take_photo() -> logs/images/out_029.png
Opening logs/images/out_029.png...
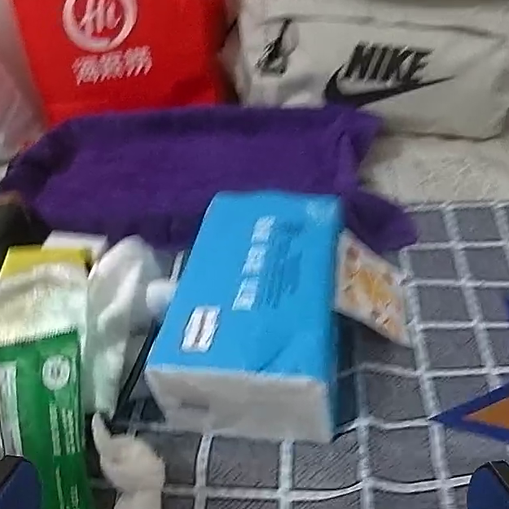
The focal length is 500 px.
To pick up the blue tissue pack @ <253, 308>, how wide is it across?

about 0.088 m

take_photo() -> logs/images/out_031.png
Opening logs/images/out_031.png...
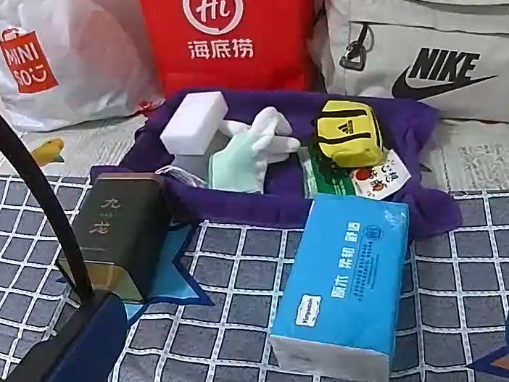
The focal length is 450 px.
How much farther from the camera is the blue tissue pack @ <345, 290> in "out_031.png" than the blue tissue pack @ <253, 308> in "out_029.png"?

0.075 m

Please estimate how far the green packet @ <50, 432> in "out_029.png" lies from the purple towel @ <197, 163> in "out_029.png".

about 0.322 m

